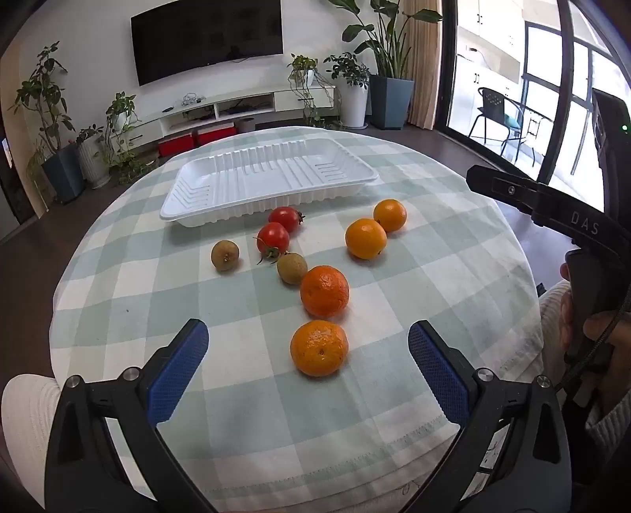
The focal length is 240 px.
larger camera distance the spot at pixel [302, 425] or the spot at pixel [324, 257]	the spot at pixel [324, 257]
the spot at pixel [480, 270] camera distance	21.2 cm
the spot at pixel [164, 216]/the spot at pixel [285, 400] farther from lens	the spot at pixel [164, 216]
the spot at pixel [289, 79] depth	183.3 cm
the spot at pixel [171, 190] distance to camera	29.3 cm
